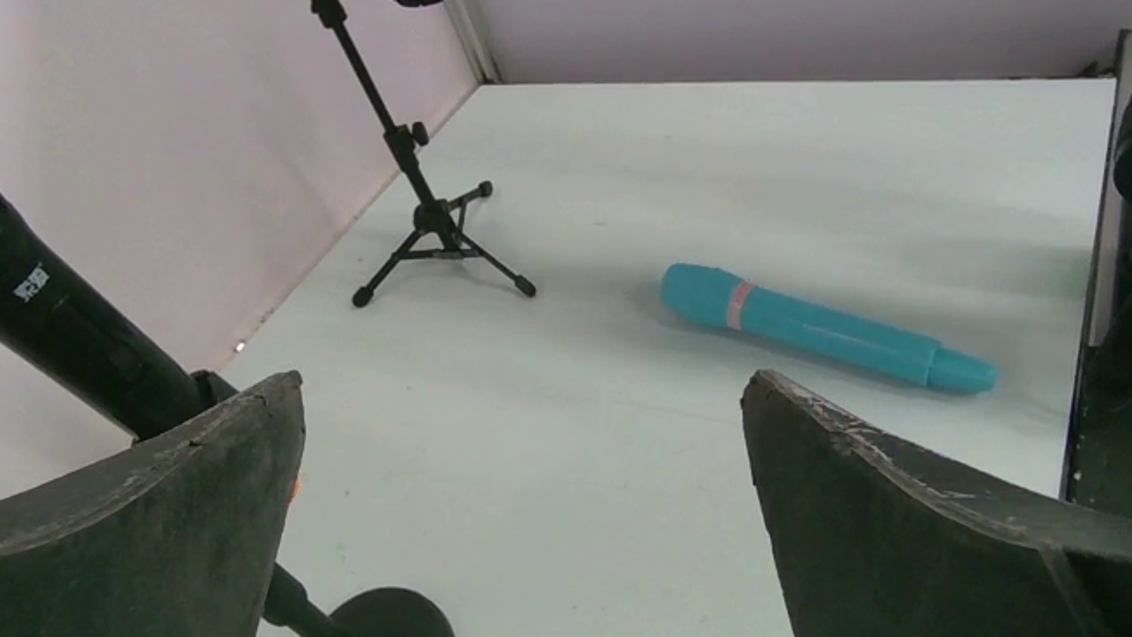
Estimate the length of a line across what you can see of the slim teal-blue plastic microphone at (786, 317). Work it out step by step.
Actual size ≈ 23.3 cm
Opposite edges: (663, 283), (995, 376)
Apparent size = √((995 - 663)² + (376 - 283)²) = 345 px
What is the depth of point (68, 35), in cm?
63.3
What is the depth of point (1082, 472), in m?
0.424
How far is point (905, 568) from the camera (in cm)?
8.6
